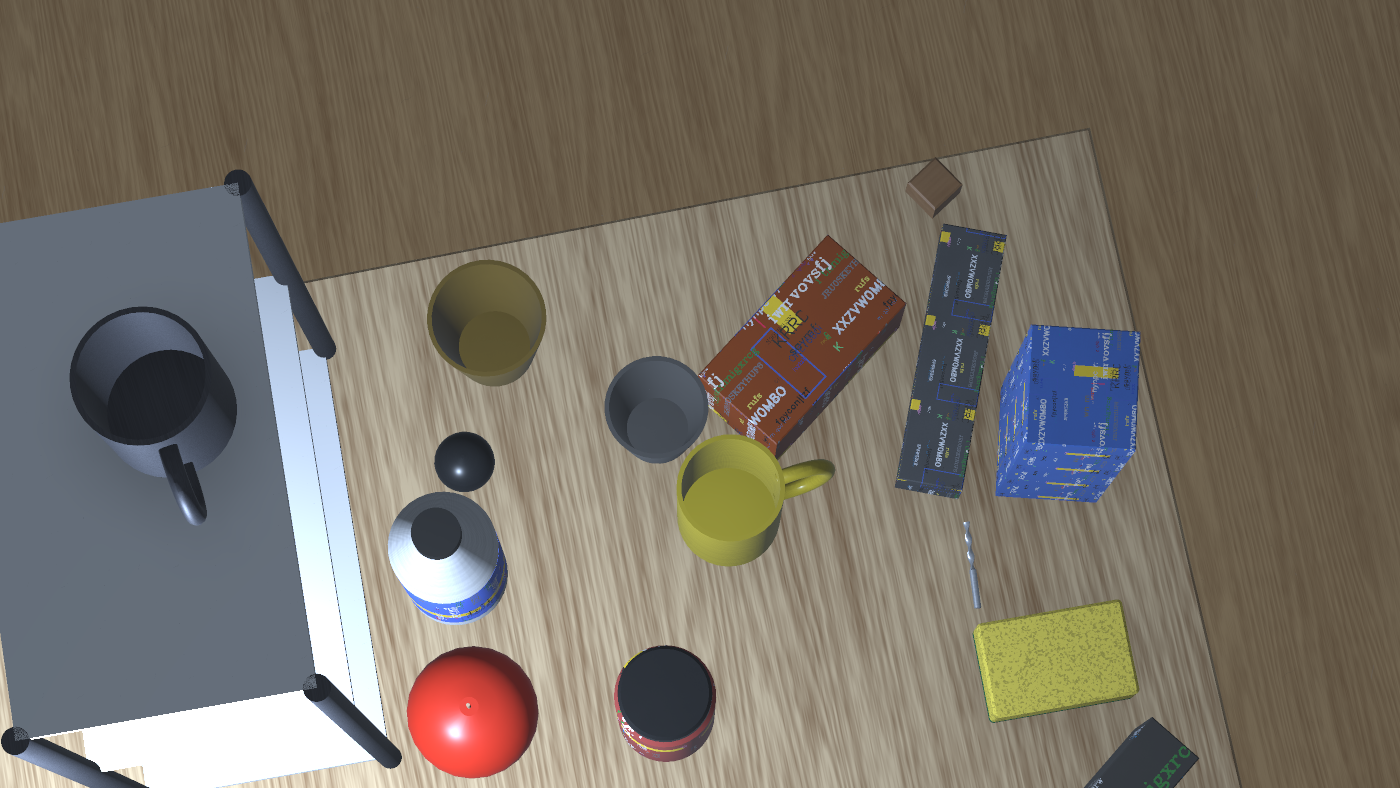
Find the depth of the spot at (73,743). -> 219 centimetres
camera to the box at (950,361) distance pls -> 220 centimetres
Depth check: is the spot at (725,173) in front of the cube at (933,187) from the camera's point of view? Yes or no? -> no
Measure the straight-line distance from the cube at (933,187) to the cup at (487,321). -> 31 centimetres
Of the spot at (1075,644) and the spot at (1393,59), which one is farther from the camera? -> the spot at (1393,59)
